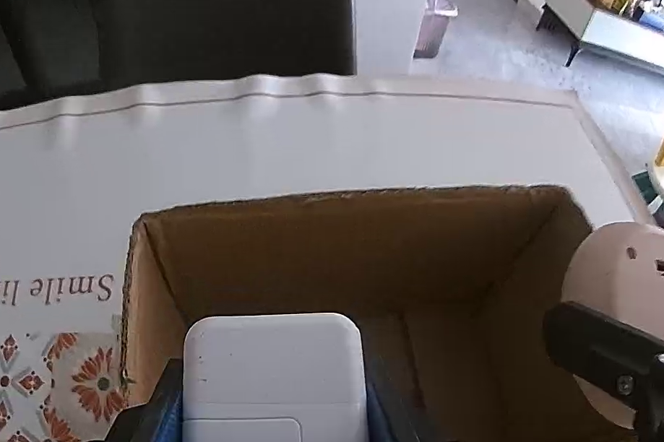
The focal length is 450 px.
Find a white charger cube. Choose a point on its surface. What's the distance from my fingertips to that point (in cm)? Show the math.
Where the fingertips would meet: pixel (273, 373), depth ≈ 13.1 cm
White charger cube: pixel (272, 387), depth ≈ 9.7 cm
Ahead = object depth − fingertip depth = 9.7 − 13.1 = -3.4 cm
Right of the fingertips ≈ 0.0 cm
Down from the fingertips ≈ -0.6 cm
Total distance = √(ahead² + right² + down²) = √((-3.4)² + 0.0² + (-0.6)²) = 3.5 cm
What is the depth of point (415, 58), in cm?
168.3
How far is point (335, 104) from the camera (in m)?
0.457
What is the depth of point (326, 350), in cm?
10.1
